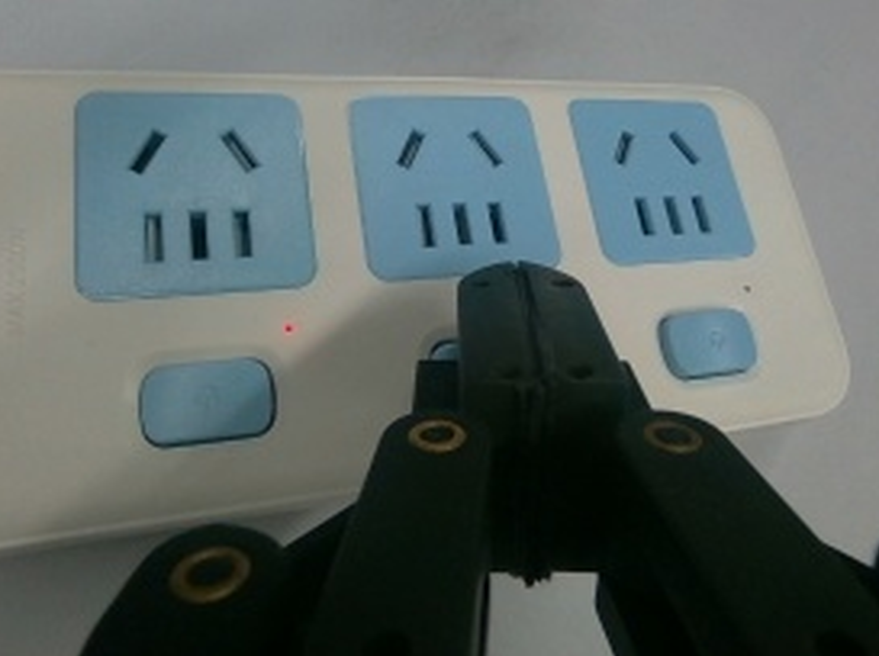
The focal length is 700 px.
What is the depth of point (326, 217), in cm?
11.2
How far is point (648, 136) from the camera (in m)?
0.137
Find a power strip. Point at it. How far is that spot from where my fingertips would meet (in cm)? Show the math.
Where the fingertips would meet: pixel (510, 326), depth ≈ 11.4 cm
Power strip: pixel (130, 265), depth ≈ 10.1 cm
Forward = object depth - fingertip depth = 10.1 - 11.4 = -1.3 cm
Right of the fingertips ≈ -5.6 cm
Down from the fingertips ≈ -1.0 cm
Straight-line distance = √(forward² + right² + down²) = √((-1.3)² + (-5.6)² + (-1.0)²) = 5.8 cm
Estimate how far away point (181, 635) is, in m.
0.051
